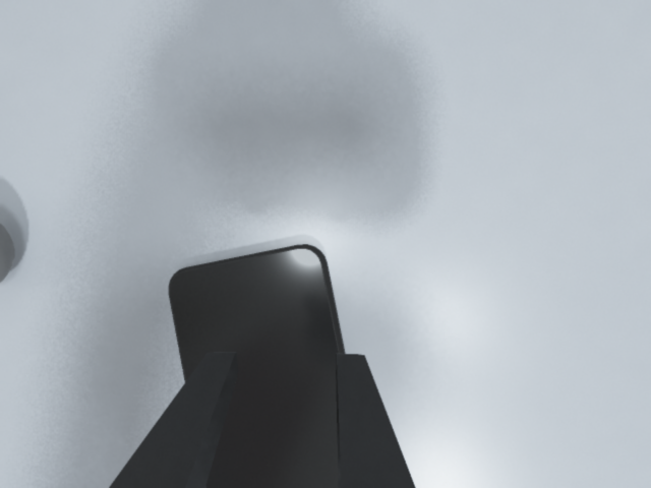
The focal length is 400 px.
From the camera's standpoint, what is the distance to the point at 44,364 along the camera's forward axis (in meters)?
0.20

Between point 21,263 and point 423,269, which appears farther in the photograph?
point 21,263

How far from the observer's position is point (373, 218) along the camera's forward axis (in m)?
0.17

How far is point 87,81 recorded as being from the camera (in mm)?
194

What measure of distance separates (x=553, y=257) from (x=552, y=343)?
0.04m

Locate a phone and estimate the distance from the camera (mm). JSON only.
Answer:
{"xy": [274, 360], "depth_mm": 173}

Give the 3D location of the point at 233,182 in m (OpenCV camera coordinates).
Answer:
(-0.042, -0.028, 0.184)

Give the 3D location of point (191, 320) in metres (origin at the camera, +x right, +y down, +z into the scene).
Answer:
(-0.059, 0.034, 0.178)

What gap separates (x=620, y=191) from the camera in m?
0.16

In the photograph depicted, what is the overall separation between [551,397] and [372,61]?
0.16 metres

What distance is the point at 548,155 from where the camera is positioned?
0.543 ft

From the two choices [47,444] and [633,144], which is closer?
[633,144]

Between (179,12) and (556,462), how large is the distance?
25.7cm

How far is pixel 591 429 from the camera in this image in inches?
6.42

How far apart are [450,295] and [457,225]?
0.03m

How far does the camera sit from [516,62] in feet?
0.55

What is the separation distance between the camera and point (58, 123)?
0.645 ft
